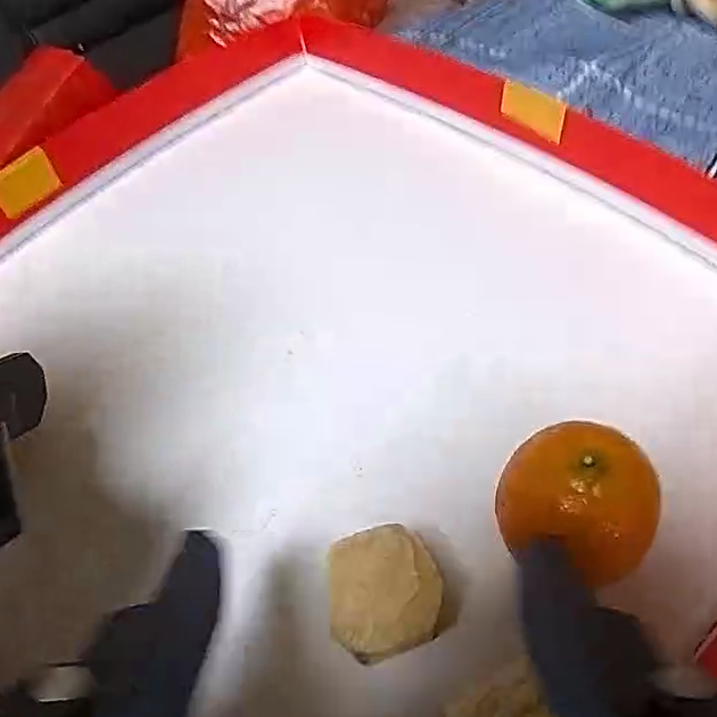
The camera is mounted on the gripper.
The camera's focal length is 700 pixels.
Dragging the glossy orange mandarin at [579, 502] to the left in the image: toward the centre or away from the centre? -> toward the centre
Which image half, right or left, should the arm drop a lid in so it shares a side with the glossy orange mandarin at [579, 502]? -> right
